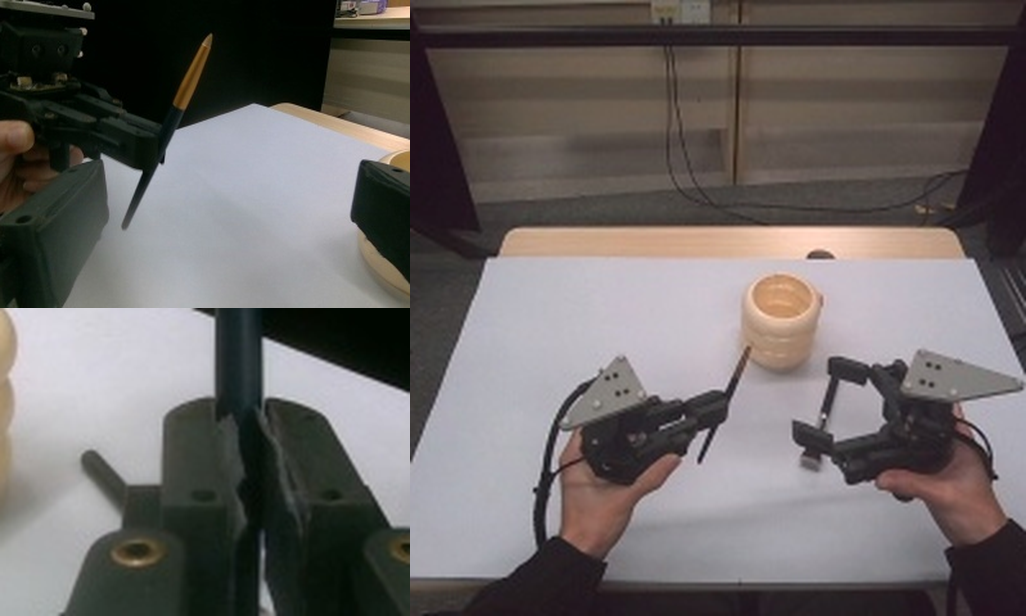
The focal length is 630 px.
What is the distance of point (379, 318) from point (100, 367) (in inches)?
23.45

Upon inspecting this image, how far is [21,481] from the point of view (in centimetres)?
34.3

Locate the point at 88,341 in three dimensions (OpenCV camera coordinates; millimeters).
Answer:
(-93, -97, 494)

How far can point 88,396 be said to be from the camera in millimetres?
428

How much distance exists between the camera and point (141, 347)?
506mm

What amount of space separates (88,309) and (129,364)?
104mm

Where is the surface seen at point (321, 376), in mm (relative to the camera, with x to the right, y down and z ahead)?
(96, -72, 523)

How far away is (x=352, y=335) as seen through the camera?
0.970 meters

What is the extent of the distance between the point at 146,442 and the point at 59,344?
0.139 meters

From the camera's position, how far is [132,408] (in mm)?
425

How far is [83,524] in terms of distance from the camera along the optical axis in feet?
1.063

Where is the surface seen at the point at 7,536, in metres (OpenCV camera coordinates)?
(-0.097, 0.036, 0.307)

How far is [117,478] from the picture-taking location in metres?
0.344

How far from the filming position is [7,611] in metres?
0.271

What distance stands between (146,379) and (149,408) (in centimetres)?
4.1

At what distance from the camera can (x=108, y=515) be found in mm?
333
